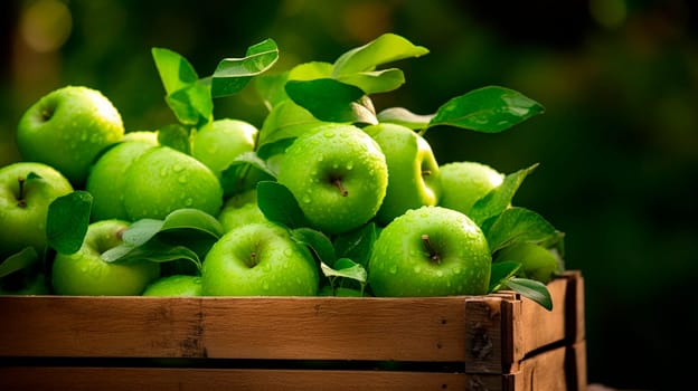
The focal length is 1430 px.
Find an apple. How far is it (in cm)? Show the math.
Location: (430, 256)
Edges: (368, 261), (489, 251)
Size in the image = √((489 - 368)² + (261 - 251)²) = 121 px
Actual size ≈ 7.5 cm
Distance from the camera = focal length · actual size / size in the image = 1430 · 7.5 / 121 = 88.6 cm
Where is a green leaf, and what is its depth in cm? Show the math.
Location: (487, 110)
Edges: (432, 118), (540, 105)
Size in the image = √((540 - 432)² + (118 - 105)²) = 109 px
Actual size ≈ 7.7 cm
Distance from the camera = focal length · actual size / size in the image = 1430 · 7.7 / 109 = 101.0 cm
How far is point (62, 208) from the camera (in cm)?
92.8
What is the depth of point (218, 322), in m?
0.870
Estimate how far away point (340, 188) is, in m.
0.927
